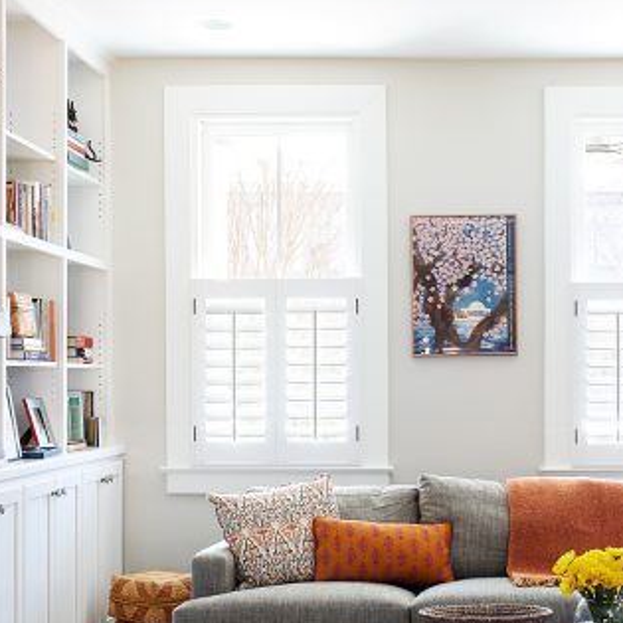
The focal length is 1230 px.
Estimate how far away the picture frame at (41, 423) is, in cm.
466.0
